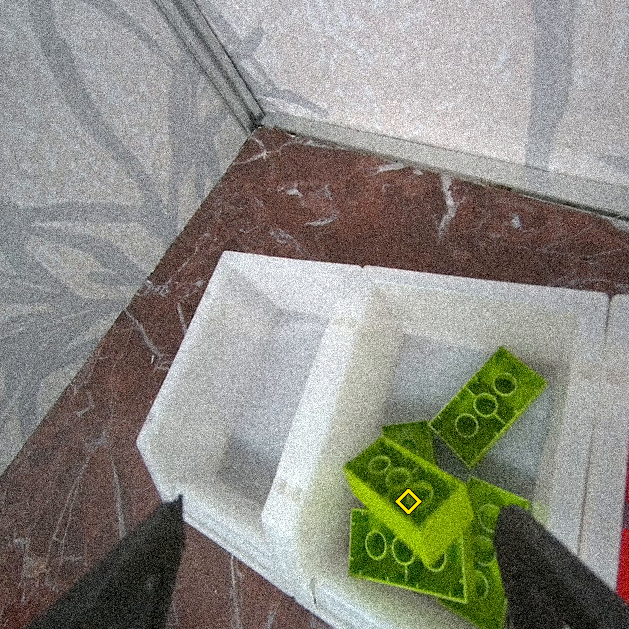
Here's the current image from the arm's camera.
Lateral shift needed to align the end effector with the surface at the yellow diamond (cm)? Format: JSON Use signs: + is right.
{"right_cm": 3.6}
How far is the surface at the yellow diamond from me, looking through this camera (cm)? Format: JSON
{"value_cm": 16.3}
